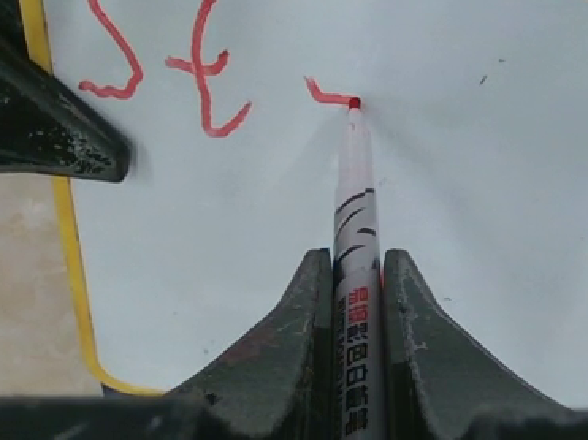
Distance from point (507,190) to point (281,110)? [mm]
69 mm
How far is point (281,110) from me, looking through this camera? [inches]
7.4 in
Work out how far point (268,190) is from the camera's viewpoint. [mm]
209 mm
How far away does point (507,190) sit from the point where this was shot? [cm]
19.2 cm
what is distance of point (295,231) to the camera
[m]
0.219 m
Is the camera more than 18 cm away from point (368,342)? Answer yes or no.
no
